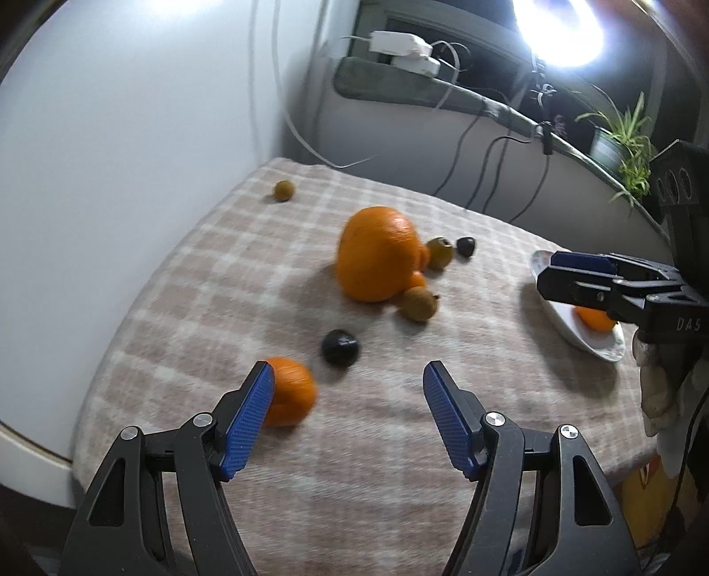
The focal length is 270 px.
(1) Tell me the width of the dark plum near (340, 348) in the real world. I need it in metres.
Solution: 0.025 metres, roughly.
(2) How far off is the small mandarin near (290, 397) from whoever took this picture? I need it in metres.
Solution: 0.124 metres.
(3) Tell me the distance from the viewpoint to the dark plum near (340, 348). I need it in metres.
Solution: Roughly 0.162 metres from the viewpoint.
